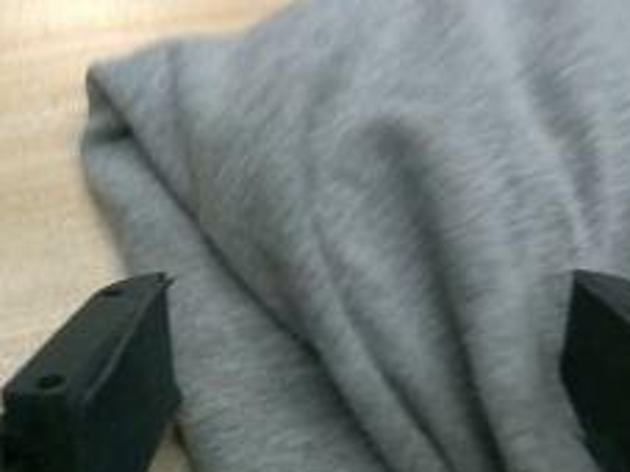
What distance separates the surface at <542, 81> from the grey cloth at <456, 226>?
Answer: They're about 6.8 cm apart.
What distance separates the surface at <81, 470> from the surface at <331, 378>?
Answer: They're about 4.5 cm apart.
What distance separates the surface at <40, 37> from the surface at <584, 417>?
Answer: They're about 14.2 cm apart.
